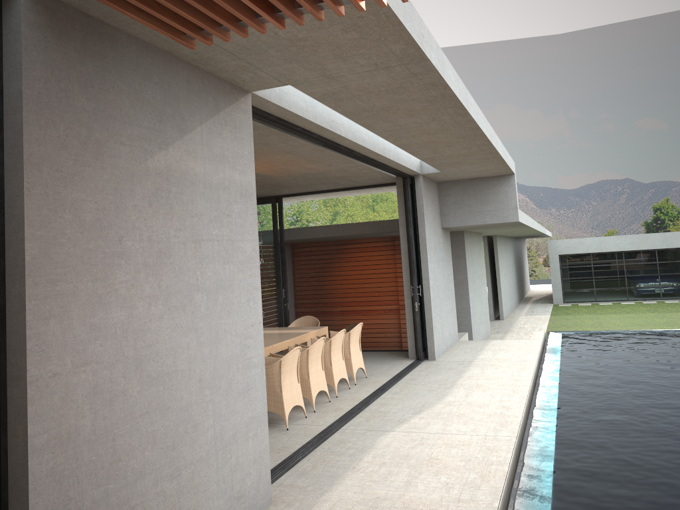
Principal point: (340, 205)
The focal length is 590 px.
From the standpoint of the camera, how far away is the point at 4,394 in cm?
270

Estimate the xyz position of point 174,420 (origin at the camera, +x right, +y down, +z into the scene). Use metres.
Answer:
(-1.00, 1.30, 3.56)

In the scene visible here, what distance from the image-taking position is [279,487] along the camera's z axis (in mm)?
4870

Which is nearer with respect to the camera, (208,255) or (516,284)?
(208,255)

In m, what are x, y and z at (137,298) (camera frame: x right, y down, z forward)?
(-1.16, 0.53, 3.35)

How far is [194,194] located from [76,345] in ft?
4.42

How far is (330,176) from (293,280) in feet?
22.3

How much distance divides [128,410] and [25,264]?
104 centimetres

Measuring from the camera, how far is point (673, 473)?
4.65m

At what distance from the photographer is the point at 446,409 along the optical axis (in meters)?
6.96

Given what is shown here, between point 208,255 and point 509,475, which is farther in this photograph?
point 509,475

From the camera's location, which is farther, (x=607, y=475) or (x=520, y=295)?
(x=520, y=295)

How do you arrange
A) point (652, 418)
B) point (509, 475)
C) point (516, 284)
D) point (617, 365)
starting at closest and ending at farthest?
point (509, 475)
point (652, 418)
point (617, 365)
point (516, 284)

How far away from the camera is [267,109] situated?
17.8 ft

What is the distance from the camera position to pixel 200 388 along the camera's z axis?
382cm

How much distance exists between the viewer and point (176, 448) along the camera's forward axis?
356cm

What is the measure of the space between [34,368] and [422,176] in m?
8.45

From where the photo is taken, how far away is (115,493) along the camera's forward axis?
306 centimetres

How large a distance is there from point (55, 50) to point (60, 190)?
2.34 feet

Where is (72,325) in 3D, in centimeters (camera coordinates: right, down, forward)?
(-132, 59, 290)

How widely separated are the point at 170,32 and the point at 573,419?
5.64m

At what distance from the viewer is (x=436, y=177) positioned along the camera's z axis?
11.1 metres

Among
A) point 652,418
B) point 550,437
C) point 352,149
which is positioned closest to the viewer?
point 550,437
